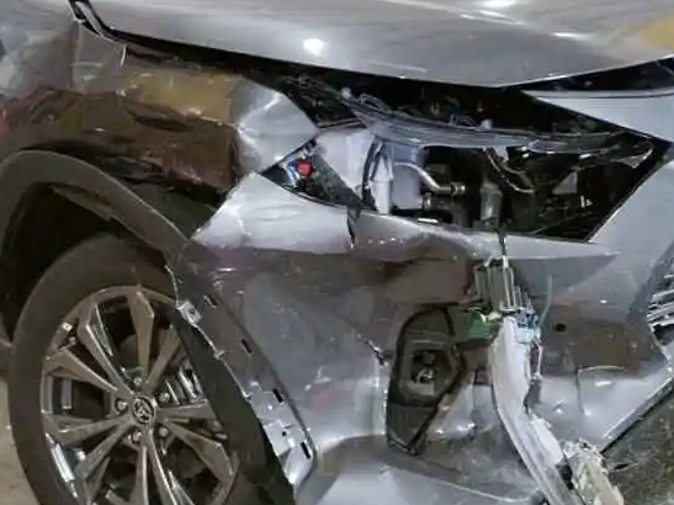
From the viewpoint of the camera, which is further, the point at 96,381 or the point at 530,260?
the point at 96,381

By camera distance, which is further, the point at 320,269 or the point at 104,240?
the point at 104,240

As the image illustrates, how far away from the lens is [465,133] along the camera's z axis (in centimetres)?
193

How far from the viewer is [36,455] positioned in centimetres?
252

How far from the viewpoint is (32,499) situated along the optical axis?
2849 mm

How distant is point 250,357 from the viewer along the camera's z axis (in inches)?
75.4

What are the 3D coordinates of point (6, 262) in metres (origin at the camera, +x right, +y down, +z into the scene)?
(-0.70, 0.02, 2.50)

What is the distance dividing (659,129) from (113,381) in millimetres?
1129

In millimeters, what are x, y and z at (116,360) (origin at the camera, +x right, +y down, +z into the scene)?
(-431, 209, 2338)

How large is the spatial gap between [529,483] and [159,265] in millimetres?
747

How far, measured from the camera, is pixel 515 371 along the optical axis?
184 cm

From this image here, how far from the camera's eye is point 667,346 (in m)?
1.98

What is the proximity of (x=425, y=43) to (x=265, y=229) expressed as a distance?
0.40 metres

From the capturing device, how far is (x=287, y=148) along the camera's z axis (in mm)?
1894

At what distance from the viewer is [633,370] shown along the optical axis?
1.94 meters

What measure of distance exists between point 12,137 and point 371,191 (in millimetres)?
835

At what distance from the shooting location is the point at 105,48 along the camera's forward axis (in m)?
2.18

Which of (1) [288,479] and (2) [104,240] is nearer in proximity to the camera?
(1) [288,479]

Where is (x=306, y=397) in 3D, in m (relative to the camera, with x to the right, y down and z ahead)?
(-0.05, 0.22, 1.89)

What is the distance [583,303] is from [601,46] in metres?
0.43

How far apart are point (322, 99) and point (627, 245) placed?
533 millimetres
